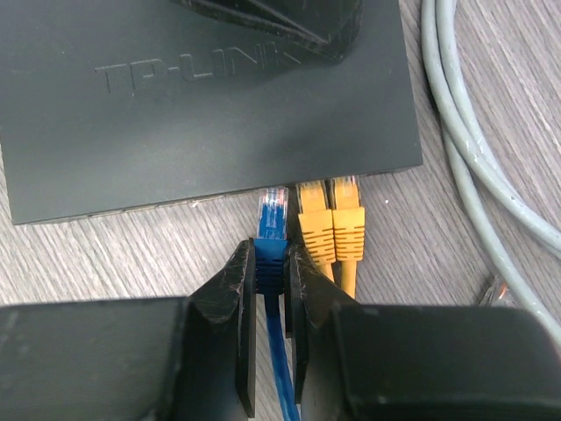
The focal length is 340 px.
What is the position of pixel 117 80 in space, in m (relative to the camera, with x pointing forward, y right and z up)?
(0.128, -0.062, 0.049)

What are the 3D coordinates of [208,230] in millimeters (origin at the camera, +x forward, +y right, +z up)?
(153, -33, -9)

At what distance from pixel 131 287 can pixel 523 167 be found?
0.18 m

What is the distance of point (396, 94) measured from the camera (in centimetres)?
12.8

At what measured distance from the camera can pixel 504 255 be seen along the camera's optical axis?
0.449 ft

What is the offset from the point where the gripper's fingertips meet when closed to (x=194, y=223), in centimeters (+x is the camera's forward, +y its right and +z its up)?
(0.4, -3.6, 1.2)

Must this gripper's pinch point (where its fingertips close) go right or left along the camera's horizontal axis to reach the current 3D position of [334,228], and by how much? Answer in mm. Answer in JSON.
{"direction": "right", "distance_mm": 24}

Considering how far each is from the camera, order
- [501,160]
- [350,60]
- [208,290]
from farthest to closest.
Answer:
1. [501,160]
2. [350,60]
3. [208,290]

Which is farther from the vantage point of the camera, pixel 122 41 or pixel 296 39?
pixel 122 41

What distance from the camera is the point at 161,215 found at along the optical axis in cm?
15.4

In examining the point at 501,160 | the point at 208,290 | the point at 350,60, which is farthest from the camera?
the point at 501,160

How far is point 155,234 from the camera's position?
15.4 cm

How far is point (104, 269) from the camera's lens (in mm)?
154

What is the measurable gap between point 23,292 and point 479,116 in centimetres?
22.1

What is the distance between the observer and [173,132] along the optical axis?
128mm

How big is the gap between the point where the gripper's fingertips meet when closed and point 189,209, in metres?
0.04

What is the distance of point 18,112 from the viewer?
0.13 meters

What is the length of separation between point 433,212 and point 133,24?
0.14m

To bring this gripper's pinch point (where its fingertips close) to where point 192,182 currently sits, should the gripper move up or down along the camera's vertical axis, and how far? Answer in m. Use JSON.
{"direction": "up", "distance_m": 0.028}

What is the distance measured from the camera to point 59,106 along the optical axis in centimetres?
12.8

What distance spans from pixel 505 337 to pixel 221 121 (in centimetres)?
11.5

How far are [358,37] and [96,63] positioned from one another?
3.89 inches

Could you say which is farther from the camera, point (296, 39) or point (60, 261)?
point (60, 261)

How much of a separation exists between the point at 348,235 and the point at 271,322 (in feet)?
0.15

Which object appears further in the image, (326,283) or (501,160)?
(501,160)

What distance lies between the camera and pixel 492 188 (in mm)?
138

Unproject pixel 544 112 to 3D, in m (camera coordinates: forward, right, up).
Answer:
(0.152, 0.118, 0.044)
